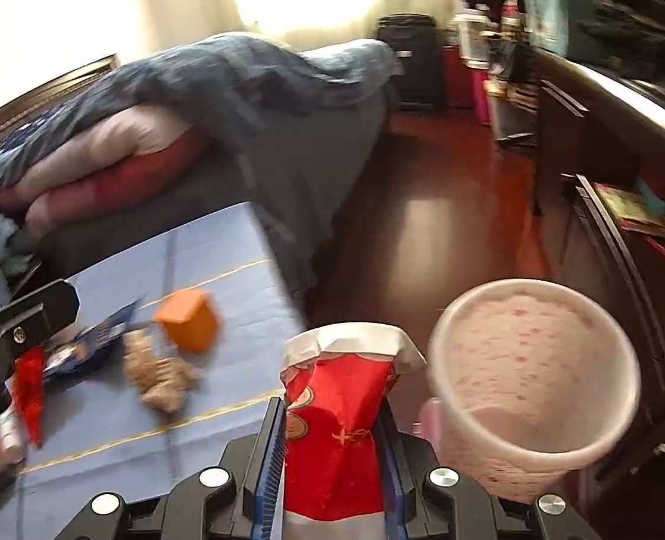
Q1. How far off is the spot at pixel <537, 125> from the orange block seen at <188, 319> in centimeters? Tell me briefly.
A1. Close to 126.6 cm.

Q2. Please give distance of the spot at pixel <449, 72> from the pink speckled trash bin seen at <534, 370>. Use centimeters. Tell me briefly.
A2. Around 244.7 cm.

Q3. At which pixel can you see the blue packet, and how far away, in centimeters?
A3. <100, 338>, 29.4 cm

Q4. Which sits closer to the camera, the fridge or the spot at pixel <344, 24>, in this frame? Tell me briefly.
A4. I don't see a fridge.

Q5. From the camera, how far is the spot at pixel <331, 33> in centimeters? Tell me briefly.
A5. About 249.1 cm.

